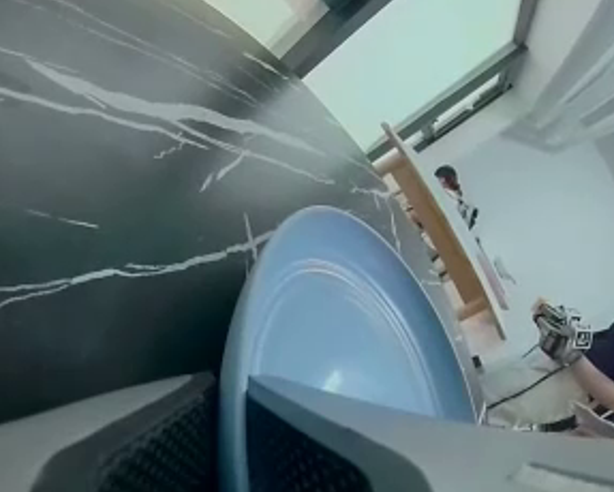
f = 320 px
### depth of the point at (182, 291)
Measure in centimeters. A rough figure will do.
12

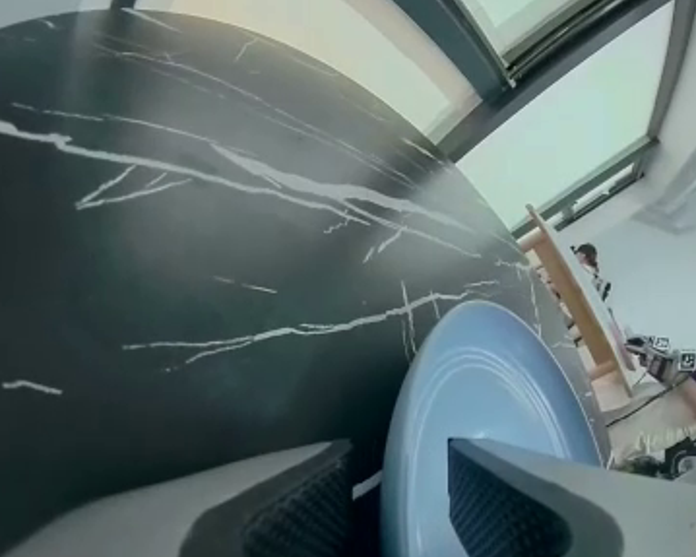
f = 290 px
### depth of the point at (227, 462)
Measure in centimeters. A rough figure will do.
8

